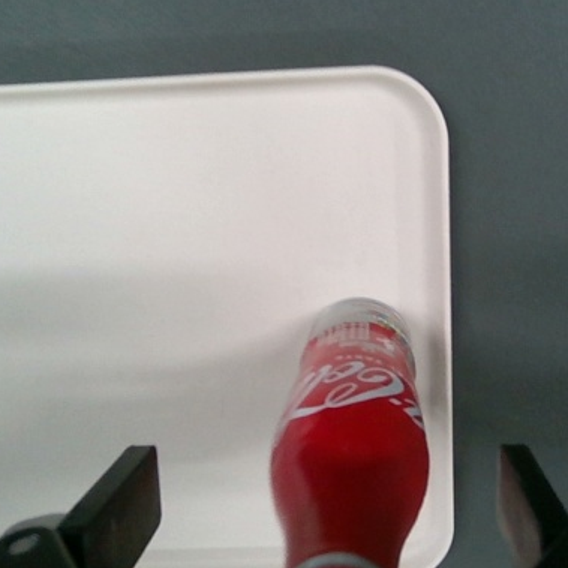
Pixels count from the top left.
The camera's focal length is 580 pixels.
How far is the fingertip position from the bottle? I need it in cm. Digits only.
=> 0.7
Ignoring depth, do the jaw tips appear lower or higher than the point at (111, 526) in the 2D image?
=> higher
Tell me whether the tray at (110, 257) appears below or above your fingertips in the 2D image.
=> above
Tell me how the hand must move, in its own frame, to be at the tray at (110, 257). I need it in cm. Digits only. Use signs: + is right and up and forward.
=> [-11.5, 3.7, 13.7]
